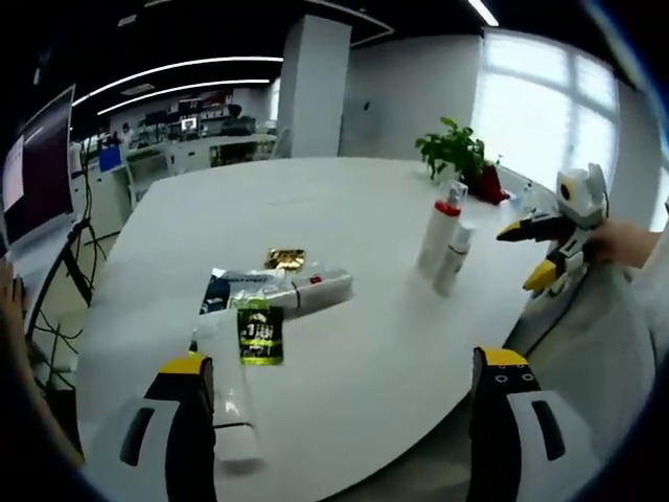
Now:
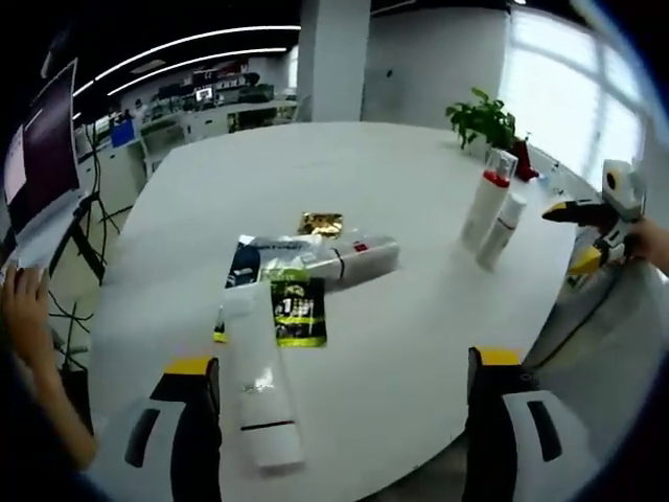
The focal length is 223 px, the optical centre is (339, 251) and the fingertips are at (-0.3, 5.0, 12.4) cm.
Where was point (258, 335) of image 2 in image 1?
[226, 354]
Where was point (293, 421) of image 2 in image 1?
[250, 424]
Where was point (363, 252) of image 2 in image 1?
[317, 284]
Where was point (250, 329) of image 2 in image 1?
[219, 349]
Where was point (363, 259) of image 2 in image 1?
[316, 291]
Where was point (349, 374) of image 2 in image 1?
[302, 389]
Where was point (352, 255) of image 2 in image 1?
[307, 287]
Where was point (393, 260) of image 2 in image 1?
[346, 291]
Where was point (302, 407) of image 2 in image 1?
[261, 414]
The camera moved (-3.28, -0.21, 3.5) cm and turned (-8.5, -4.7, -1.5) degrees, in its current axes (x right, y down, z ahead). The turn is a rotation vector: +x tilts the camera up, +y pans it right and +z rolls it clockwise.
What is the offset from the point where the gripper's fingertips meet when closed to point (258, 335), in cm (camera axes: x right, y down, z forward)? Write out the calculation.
Same point in image 1: (226, 354)
Lens distortion: too large to triangulate
Estimated depth ≈ 19.0 cm
Right of the camera ≈ -7.6 cm
Down from the camera ≈ 8.0 cm
Offset = (right, down, depth) - fingertips = (-7.6, 8.0, 19.0) - (-0.3, 5.0, 12.4) = (-7.3, 3.0, 6.6) cm
Between the fingers? no
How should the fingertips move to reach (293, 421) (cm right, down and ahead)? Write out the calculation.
Same point in image 1: (250, 424)
Lens distortion: too large to triangulate
Estimated depth ≈ 13.1 cm
Right of the camera ≈ -3.6 cm
Down from the camera ≈ 13.1 cm
Offset = (right, down, depth) - fingertips = (-3.6, 13.1, 13.1) - (-0.3, 5.0, 12.4) = (-3.3, 8.1, 0.7) cm
Between the fingers? no
